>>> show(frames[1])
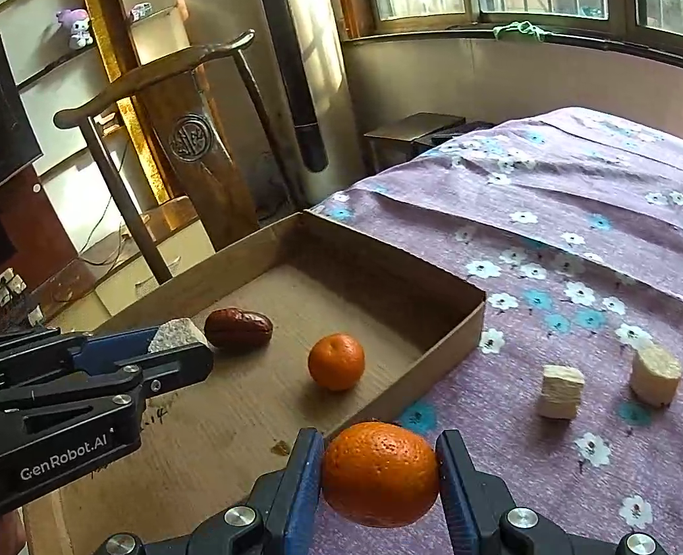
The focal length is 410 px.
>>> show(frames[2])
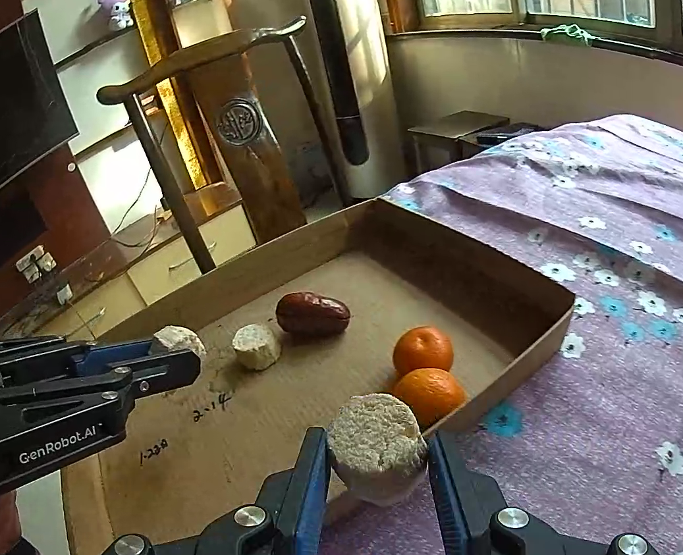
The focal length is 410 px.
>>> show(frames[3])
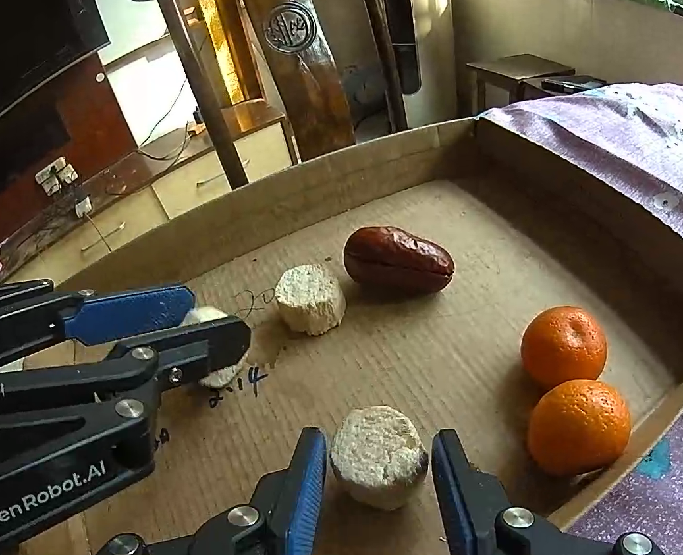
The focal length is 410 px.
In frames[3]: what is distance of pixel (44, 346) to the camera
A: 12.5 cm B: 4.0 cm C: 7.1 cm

A

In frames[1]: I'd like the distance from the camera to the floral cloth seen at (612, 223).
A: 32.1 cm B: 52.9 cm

A

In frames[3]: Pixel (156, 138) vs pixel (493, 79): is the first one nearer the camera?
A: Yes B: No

B

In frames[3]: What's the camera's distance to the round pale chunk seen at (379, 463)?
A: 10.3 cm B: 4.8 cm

A

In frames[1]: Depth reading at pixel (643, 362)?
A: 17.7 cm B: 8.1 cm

A

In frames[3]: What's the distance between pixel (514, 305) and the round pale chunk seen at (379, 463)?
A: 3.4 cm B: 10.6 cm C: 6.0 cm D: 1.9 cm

B

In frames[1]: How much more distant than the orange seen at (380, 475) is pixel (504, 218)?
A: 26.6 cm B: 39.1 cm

A

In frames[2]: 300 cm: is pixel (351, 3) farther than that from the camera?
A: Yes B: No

B

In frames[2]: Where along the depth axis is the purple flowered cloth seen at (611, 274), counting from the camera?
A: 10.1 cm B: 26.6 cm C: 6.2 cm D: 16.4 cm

B

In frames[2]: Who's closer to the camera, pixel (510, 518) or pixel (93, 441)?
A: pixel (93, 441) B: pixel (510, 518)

B

